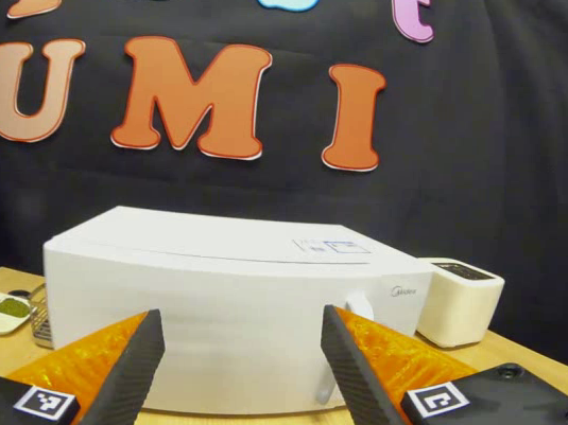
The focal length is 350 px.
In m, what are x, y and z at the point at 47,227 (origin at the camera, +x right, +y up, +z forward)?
(-0.620, -0.066, 0.745)

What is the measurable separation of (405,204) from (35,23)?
123.6cm

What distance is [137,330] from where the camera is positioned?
0.434 feet

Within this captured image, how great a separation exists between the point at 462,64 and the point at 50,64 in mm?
1281

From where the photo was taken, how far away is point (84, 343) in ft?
0.363

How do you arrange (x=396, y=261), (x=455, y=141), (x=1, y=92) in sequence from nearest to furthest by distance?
(x=396, y=261) → (x=1, y=92) → (x=455, y=141)

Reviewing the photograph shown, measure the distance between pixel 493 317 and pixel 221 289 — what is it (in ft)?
3.528

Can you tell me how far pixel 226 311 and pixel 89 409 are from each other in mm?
233

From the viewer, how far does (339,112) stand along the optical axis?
0.853m

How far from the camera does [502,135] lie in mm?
1002

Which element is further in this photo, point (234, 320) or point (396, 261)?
point (396, 261)

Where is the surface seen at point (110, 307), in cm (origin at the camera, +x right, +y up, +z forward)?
(-15.7, -10.8, 27.9)

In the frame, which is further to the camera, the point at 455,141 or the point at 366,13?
the point at 455,141

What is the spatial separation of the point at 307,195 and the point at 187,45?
21.22 inches

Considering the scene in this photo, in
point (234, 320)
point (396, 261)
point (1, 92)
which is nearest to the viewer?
point (234, 320)

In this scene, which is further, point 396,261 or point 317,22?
point 317,22

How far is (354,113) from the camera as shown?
863 mm

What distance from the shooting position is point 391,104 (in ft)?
2.931

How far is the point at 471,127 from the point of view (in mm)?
970

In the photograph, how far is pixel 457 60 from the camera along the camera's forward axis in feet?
3.072

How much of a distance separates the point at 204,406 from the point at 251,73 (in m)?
0.791

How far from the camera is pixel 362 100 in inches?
34.03

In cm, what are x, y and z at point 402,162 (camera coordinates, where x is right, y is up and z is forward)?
(34.5, 15.2, 92.6)
